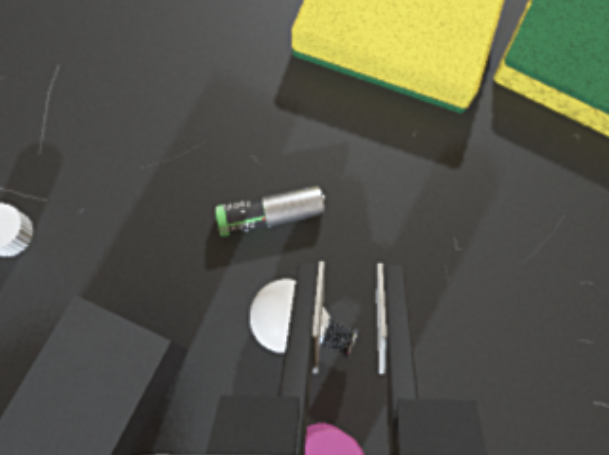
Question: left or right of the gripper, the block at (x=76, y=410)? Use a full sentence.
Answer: The lateral correction needed for the block at (x=76, y=410) is to the left.

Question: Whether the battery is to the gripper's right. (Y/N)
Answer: N

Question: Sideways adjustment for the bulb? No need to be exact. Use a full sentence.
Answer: The side-to-side move that centers the gripper on the bulb is 0.03 m to the left.

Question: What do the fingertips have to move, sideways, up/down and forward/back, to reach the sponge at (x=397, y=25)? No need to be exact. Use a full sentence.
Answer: Reaching the sponge at (x=397, y=25) means the fingers travel 0.02 m to the right, 0.03 m up and 0.17 m forward.

